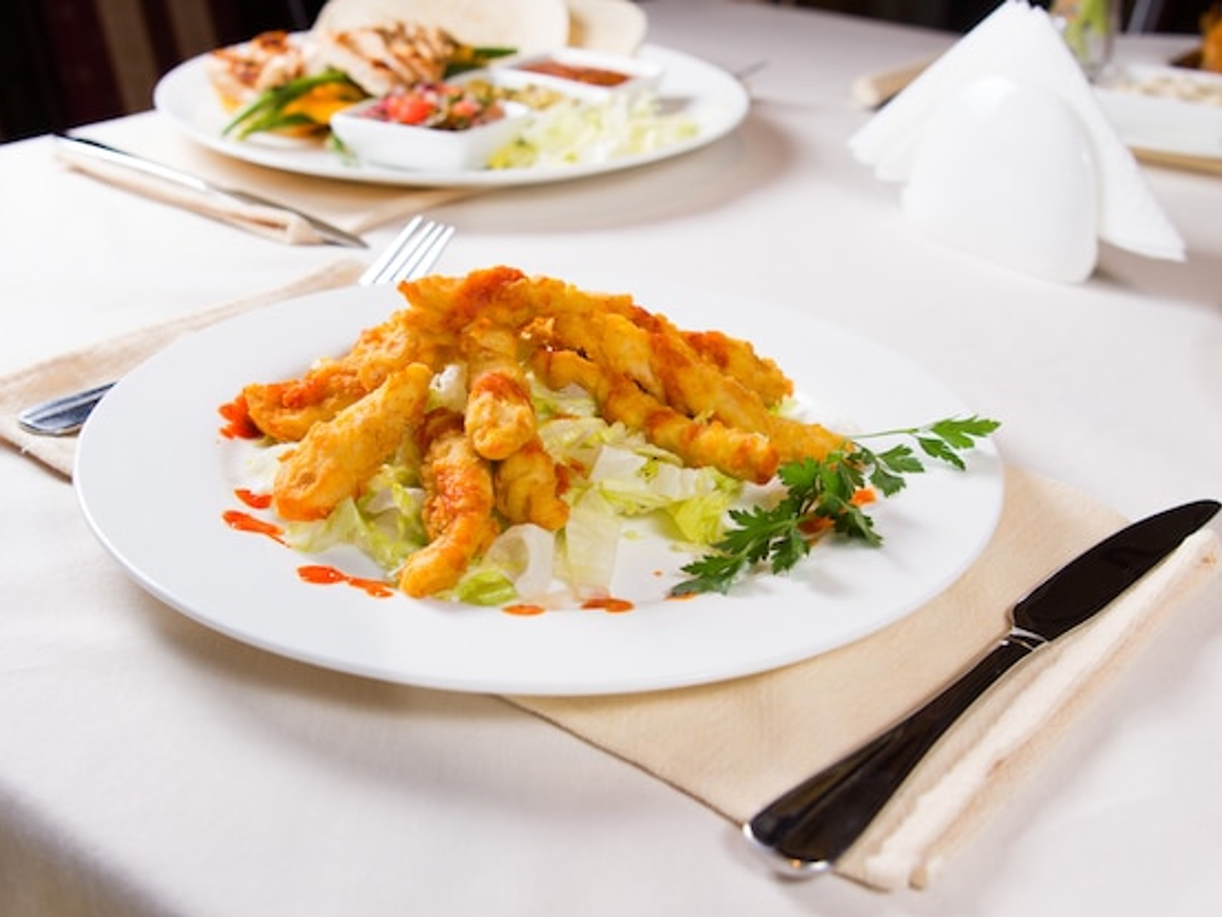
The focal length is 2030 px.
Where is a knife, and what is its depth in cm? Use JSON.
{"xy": [902, 747], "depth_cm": 53.4}
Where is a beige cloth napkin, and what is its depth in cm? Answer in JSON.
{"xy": [829, 686], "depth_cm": 56.4}
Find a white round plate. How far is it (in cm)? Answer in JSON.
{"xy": [491, 648], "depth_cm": 54.3}
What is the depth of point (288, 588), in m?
0.564
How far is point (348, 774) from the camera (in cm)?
53.3
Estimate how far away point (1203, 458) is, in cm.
72.2
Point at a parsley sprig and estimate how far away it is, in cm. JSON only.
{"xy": [827, 502], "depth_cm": 60.5}
